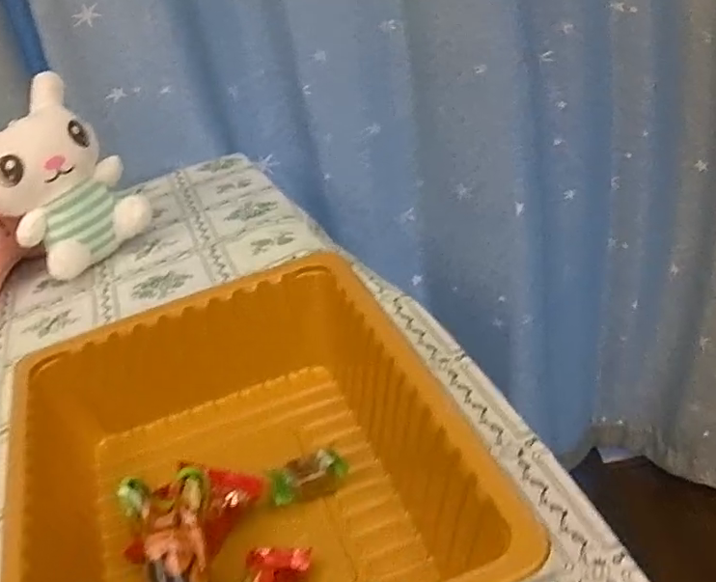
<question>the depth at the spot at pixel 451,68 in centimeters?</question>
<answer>86.7</answer>
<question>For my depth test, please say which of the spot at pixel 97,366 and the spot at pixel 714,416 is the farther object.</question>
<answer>spot at pixel 714,416</answer>
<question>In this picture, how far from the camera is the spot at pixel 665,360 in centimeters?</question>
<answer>116.8</answer>
